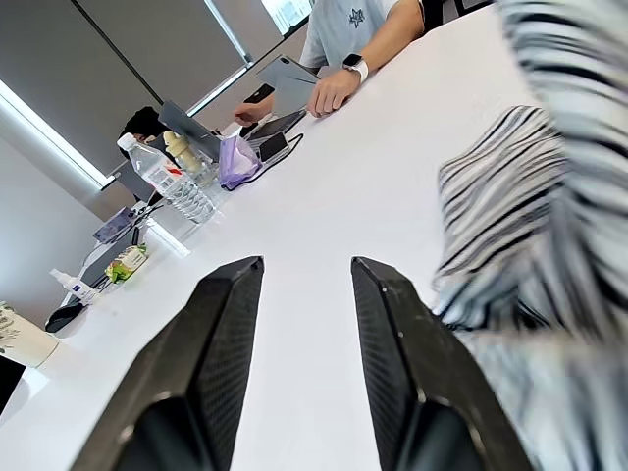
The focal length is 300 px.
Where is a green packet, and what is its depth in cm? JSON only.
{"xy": [126, 263], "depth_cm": 69.8}
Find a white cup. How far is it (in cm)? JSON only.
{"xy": [20, 337], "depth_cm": 57.2}
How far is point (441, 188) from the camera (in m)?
0.29
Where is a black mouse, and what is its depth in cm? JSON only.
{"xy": [64, 316], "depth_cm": 72.0}
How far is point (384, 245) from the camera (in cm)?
28.1
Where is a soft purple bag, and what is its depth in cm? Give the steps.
Location: (236, 162)
Edge pixels: (221, 137), (245, 182)
Apparent span = sqrt((245 - 221)**2 + (182 - 137)**2) = 51 px
Real span ~ 13.4 cm
Distance = focal length * real span / apparent span = 300 * 13.4 / 51 = 78.8 cm
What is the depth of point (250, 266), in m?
0.09
